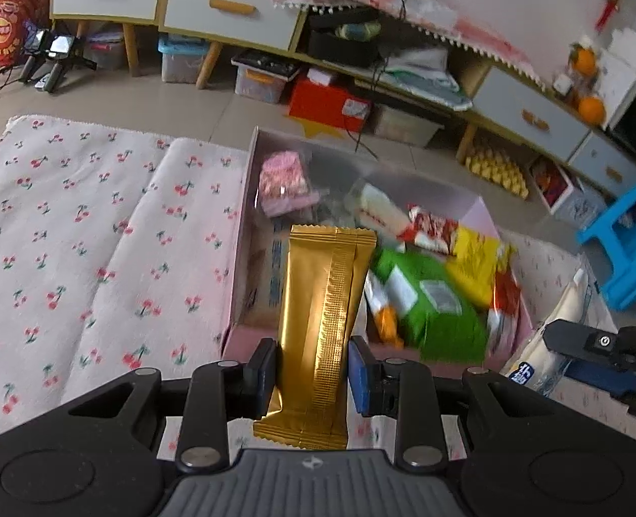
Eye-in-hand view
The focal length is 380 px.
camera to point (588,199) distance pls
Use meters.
1.157 m.
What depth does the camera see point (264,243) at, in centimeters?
26.2 cm.
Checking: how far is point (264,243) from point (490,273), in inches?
7.3 in.
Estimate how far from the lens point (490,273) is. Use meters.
0.291 m.
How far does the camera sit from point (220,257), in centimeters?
27.2 cm.
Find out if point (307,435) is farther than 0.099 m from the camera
Yep.
